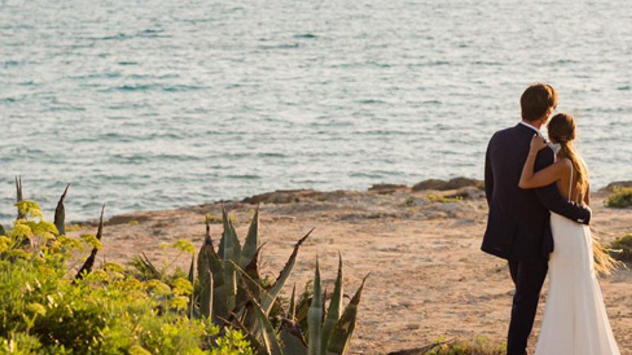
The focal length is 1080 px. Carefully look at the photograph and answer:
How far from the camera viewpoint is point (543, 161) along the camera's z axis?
7.56 meters

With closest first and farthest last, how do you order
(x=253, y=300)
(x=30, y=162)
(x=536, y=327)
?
(x=253, y=300) < (x=536, y=327) < (x=30, y=162)

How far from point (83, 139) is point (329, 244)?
23504mm

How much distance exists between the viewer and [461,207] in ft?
57.6

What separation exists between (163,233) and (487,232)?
8.25 metres

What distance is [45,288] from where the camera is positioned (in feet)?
13.5

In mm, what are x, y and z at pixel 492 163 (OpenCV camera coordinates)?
(1304, -102, 7933)

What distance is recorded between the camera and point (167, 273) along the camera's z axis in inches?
375

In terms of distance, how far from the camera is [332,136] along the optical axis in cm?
3726

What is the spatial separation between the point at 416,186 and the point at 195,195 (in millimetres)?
9011

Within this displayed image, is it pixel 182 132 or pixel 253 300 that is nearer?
pixel 253 300

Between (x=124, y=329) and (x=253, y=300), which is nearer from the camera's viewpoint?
(x=124, y=329)

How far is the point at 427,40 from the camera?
6423cm

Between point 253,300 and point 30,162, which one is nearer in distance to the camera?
point 253,300

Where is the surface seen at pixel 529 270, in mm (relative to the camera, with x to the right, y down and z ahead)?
(1561, 677, 7828)

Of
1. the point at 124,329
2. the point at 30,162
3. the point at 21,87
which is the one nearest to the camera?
the point at 124,329

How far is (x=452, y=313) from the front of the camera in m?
10.9

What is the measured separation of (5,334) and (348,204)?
549 inches

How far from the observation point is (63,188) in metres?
30.0

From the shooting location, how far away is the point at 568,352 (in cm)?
781

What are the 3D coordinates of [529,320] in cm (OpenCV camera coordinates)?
(159, 107, 799)

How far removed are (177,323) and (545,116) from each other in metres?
3.98

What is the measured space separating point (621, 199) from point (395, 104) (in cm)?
2614
